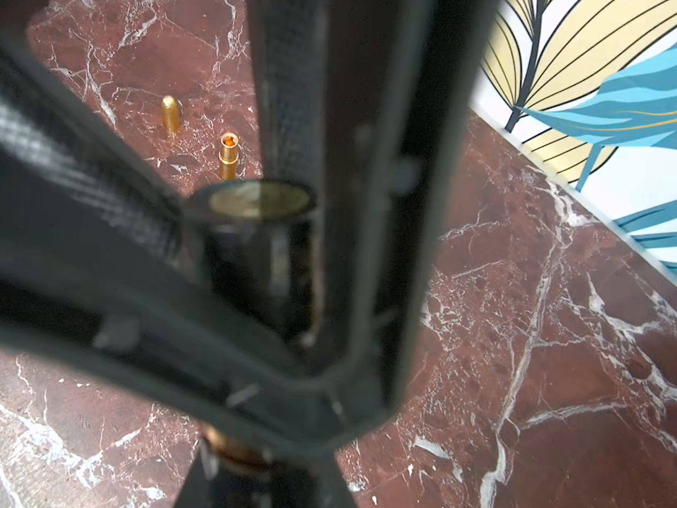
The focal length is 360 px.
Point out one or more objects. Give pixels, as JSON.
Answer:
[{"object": "gold band", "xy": [234, 453]}]

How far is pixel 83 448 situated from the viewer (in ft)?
0.85

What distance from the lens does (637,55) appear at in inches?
16.89

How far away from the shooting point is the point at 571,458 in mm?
398

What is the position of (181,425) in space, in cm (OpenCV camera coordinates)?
(-13.3, 13.4, 28.8)

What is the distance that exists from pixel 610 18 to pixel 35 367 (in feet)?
2.06

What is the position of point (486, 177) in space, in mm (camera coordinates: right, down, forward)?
(171, -88, 483)

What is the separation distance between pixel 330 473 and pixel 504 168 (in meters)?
0.48

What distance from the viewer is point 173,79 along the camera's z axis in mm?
389

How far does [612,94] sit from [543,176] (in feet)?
0.32

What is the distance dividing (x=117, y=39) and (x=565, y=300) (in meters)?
0.59

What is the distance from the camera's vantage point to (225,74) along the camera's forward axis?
415 mm

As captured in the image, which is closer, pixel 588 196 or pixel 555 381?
pixel 555 381

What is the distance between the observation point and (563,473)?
15.35 inches

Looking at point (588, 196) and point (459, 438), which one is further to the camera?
point (588, 196)

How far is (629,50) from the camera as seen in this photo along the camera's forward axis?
429 millimetres

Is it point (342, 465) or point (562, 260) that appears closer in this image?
point (342, 465)

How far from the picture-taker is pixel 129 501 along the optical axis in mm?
260
